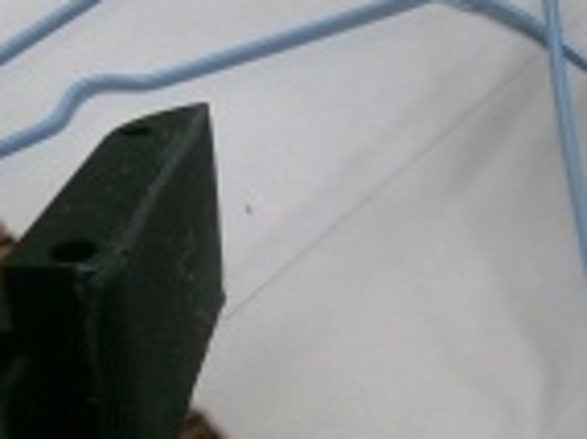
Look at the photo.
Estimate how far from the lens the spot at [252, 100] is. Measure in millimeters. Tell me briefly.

The camera sees the spot at [252, 100] at a depth of 325mm.

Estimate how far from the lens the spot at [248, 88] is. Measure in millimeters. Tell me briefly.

The camera sees the spot at [248, 88] at a depth of 329mm.

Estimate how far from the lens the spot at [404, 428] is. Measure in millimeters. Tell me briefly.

The camera sees the spot at [404, 428] at a depth of 244mm.

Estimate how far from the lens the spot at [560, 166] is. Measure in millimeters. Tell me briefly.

The camera sees the spot at [560, 166] at a depth of 310mm.

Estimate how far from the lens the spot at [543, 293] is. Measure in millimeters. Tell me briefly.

The camera sees the spot at [543, 293] at a depth of 275mm.

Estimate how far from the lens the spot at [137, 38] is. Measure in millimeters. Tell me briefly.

The camera sees the spot at [137, 38] at a depth of 343mm.

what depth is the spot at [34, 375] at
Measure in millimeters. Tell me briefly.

Along the camera's viewing axis, the spot at [34, 375] is 82mm out.

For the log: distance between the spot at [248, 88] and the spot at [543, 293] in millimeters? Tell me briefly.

The distance from the spot at [248, 88] to the spot at [543, 293] is 130mm.

